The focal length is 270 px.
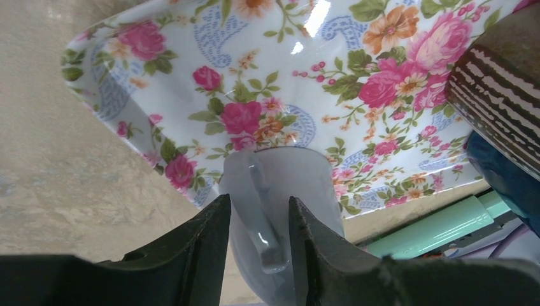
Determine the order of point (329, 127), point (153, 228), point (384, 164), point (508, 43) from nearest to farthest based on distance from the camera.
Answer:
1. point (508, 43)
2. point (329, 127)
3. point (384, 164)
4. point (153, 228)

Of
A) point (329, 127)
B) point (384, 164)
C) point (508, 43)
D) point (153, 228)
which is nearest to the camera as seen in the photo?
point (508, 43)

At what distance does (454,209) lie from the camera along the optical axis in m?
0.29

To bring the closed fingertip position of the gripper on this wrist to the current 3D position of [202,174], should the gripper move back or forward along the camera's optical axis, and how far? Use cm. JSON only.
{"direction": "forward", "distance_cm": 3.7}

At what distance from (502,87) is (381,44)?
2.30 inches

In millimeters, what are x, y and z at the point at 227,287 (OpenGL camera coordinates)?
(-70, -196, -406)

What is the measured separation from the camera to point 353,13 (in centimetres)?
11.7

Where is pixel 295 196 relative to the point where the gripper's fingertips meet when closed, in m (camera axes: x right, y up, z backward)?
(0.021, 0.000, -0.016)

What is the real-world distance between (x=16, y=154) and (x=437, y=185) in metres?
0.30

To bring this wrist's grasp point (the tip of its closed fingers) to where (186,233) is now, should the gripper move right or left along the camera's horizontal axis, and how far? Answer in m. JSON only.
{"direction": "left", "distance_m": 0.021}

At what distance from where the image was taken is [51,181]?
17.0 centimetres

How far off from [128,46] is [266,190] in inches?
3.74

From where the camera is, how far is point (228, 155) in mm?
173

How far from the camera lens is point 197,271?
0.08 m

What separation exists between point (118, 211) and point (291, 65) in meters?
0.17

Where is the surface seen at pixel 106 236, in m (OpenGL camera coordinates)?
(-0.145, -0.070, -0.235)

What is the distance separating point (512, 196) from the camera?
173 millimetres

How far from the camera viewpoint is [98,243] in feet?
0.79

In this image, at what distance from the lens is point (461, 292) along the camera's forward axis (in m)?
0.03

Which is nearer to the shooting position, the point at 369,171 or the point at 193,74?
the point at 193,74

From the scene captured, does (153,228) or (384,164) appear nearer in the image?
(384,164)

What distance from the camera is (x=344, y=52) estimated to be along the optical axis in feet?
0.43

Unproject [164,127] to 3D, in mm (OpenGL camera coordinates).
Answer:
(-60, 15, -149)

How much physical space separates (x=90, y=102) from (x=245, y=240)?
0.314ft

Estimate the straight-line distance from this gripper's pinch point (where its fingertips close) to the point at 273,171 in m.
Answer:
0.02

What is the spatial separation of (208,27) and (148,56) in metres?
0.03

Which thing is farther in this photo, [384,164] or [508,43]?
[384,164]
